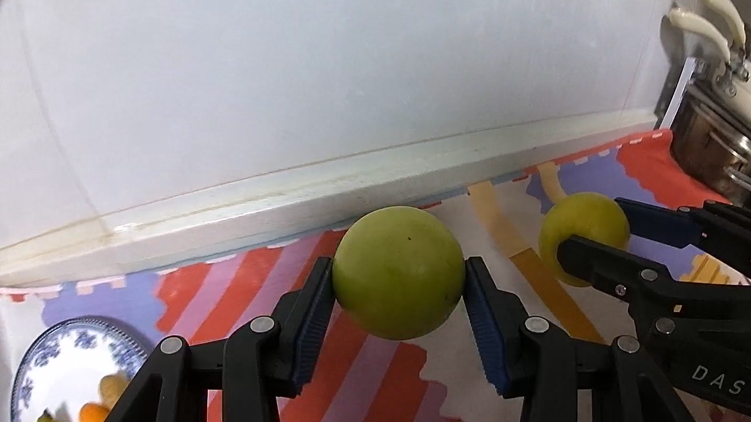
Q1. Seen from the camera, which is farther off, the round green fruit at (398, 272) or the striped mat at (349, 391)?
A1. the striped mat

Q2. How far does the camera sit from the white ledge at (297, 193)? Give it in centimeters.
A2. 22.4cm

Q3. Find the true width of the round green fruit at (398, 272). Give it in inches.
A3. 1.8in

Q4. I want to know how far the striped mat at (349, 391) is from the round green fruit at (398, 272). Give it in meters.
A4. 0.120m

